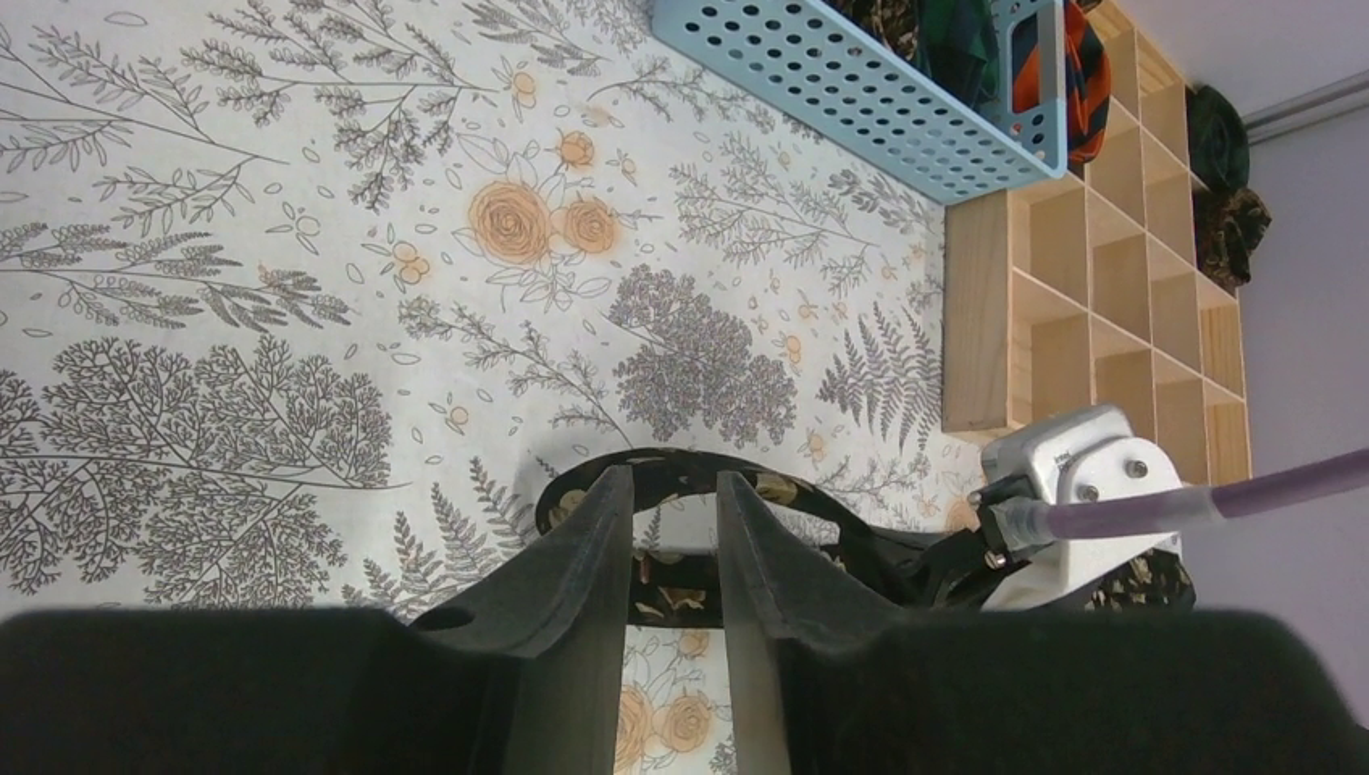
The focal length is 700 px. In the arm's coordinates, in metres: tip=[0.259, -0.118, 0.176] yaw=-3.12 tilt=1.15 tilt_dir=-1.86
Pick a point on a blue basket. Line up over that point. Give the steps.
Blue basket: pixel (782, 47)
Where the gripper would land: (450, 501)
Gap right in the image ≈ 0.145 m
Gap up in the image ≈ 0.244 m
Image right, in the arm's axes = (cos(yaw), sin(yaw)) = (cos(-3.12), sin(-3.12)) = (-1.000, -0.022)
Image up, in the arm's axes = (-sin(yaw), cos(yaw)) = (0.022, -1.000)
Move = gap right × image right + gap up × image up = 0.145 × (-1.000, -0.022) + 0.244 × (0.022, -1.000) = (-0.140, -0.247) m
New position = tip + move = (0.259, -0.118) + (-0.140, -0.247) = (0.119, -0.365) m
Length of the move = √((-0.140)² + (-0.247)²) = 0.284 m
Lined up already (within 0.02 m)? 0.284 ≥ 0.02, so no
